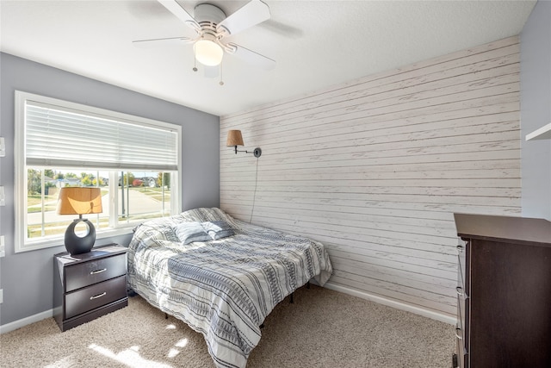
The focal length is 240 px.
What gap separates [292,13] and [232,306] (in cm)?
206

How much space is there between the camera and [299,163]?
10.2ft

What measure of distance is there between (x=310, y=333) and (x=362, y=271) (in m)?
0.95

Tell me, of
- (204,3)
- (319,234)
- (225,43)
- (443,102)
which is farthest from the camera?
(319,234)

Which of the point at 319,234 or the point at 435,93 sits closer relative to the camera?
the point at 435,93

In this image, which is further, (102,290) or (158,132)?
(158,132)

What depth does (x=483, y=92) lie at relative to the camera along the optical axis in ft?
6.55

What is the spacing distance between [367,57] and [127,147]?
288 centimetres

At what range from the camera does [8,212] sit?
2.11m

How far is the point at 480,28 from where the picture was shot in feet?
5.86

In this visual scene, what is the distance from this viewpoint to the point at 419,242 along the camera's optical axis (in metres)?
2.31

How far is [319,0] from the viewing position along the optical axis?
4.97ft

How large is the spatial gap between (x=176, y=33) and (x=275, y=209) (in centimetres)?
229

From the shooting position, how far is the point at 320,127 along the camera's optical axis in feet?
9.61

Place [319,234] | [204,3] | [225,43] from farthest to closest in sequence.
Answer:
[319,234] → [225,43] → [204,3]

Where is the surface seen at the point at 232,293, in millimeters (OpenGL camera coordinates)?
(-304, -781, -1704)

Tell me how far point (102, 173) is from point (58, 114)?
0.71m

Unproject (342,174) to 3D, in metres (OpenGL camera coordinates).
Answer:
(0.78, 0.11, -2.78)

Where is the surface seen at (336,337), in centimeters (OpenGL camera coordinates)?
(51, -130, -202)

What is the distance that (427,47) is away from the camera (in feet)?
6.72

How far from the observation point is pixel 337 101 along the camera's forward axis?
279 cm

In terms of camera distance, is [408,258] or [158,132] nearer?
[408,258]

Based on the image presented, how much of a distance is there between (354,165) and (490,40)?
1486 millimetres
